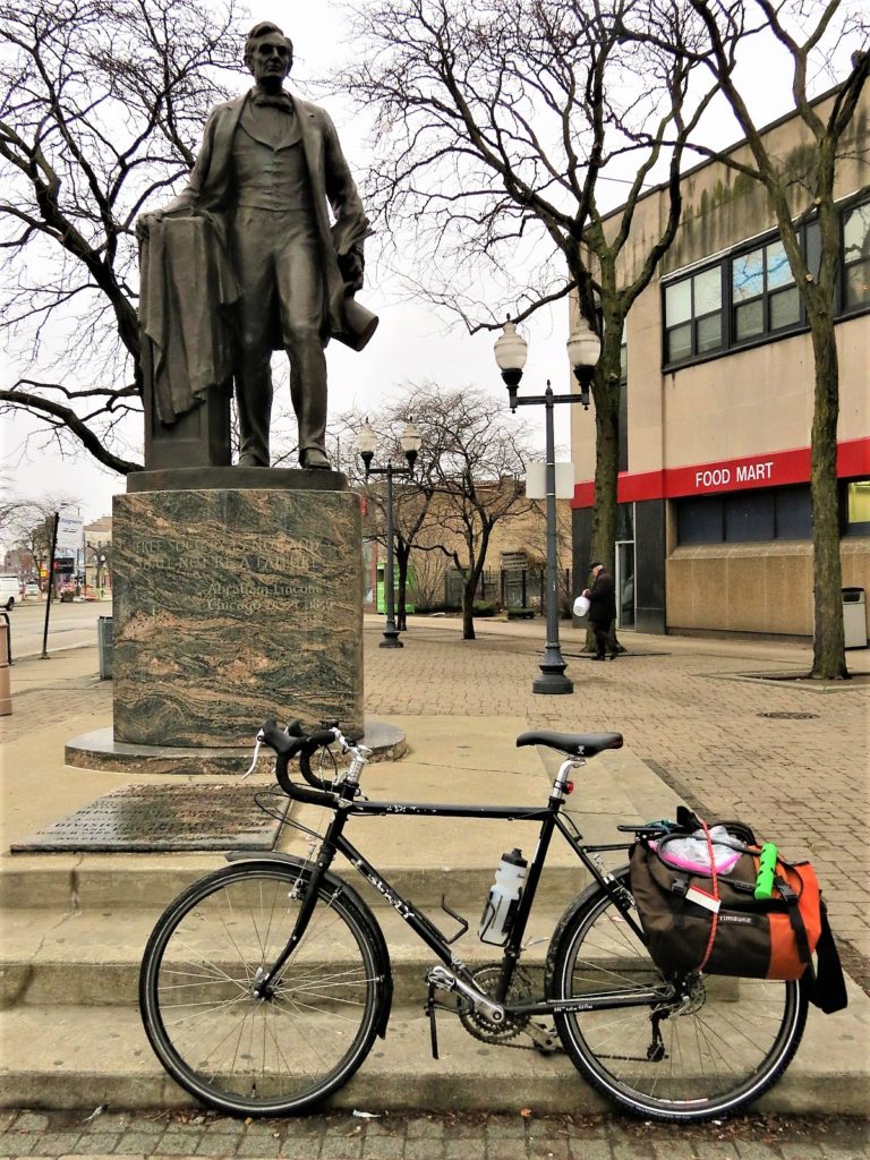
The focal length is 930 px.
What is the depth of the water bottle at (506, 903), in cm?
292.6
